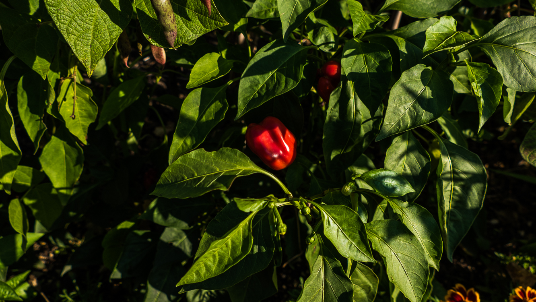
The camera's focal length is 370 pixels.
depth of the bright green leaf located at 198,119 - 39.3 centimeters
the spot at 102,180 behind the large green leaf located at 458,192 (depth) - 19.2 centimeters
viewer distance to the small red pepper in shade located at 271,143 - 43.0 centimeters
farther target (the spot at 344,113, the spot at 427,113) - the spot at 344,113
